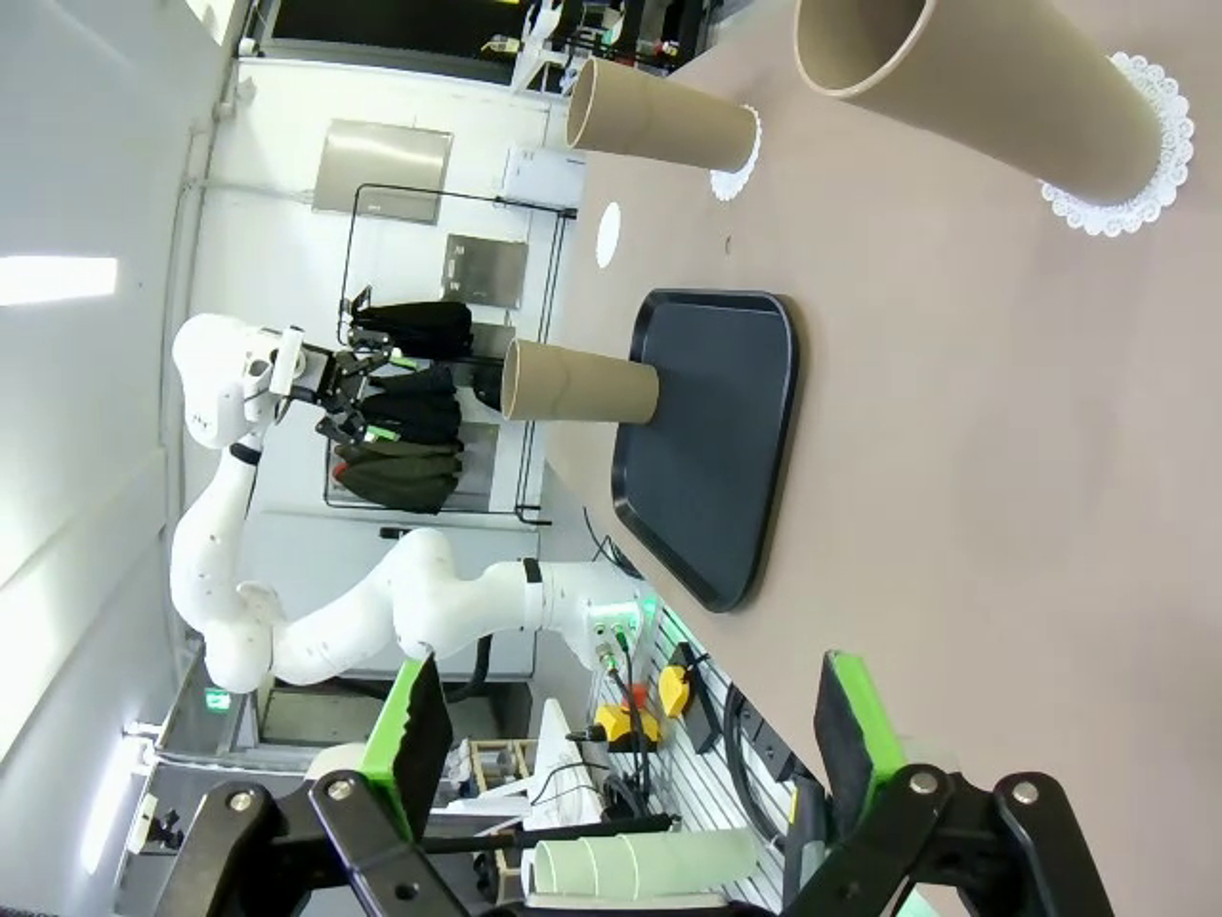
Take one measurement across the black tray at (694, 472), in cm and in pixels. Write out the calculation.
Real span: about 26.3 cm
Edges: (678, 577), (726, 293)
Apparent span = sqrt((726 - 678)^2 + (577 - 293)^2) = 288 px
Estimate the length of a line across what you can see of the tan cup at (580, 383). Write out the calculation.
Real span: about 6.9 cm
Edges: (579, 419), (581, 352)
Apparent span = sqrt((581 - 579)^2 + (419 - 352)^2) = 67 px
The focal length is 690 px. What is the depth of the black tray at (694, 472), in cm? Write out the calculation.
Depth = focal length * real span / apparent span = 690 * 26.3 / 288 = 63.0 cm
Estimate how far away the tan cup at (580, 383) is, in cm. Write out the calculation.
Depth = focal length * real span / apparent span = 690 * 6.9 / 67 = 71.1 cm
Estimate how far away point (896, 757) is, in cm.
10.0
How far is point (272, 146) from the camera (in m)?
3.551
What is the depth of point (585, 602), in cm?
105.9
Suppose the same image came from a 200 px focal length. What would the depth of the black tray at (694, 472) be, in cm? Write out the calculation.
Depth = focal length * real span / apparent span = 200 * 26.3 / 288 = 18.3 cm
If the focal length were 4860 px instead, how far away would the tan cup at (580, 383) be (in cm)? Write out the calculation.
Depth = focal length * real span / apparent span = 4860 * 6.9 / 67 = 500.5 cm
